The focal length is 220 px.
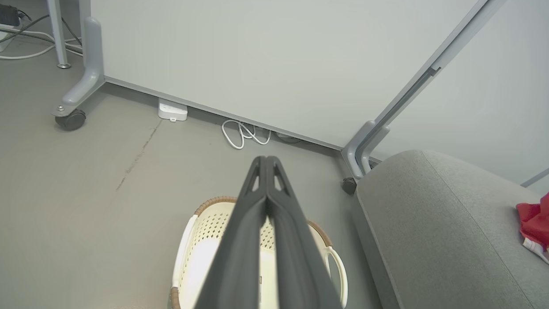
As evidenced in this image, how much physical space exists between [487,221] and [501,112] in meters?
0.719

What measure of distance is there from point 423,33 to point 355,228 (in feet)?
2.132

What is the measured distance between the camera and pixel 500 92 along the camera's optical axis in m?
0.761

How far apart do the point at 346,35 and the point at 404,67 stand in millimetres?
238

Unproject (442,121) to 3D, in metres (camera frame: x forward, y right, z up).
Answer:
(0.858, 0.682, 0.133)

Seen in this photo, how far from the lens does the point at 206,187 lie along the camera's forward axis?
2.031 ft

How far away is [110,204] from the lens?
0.486 meters

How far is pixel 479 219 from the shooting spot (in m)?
0.411

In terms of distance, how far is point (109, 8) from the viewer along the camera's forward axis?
52.1cm

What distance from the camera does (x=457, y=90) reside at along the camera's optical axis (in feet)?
2.483

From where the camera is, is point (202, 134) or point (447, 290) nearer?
point (447, 290)

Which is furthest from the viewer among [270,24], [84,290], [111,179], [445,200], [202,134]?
[202,134]

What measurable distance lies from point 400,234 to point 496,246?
0.567 ft

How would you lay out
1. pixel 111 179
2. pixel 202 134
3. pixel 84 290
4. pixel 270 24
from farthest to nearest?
pixel 202 134 > pixel 270 24 > pixel 111 179 > pixel 84 290

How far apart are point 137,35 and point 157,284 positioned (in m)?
0.626

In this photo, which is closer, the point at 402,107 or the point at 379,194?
the point at 379,194

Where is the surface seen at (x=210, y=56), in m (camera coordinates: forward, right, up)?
(0.629, -0.188, 0.293)

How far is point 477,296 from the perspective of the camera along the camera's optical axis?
35.0 cm

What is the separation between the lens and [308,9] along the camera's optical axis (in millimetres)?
557

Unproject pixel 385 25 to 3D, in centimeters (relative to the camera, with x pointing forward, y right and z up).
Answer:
(59.8, 31.9, 36.9)

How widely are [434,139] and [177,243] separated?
1.051 meters

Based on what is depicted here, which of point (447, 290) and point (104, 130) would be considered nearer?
point (447, 290)

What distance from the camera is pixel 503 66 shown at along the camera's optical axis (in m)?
0.690
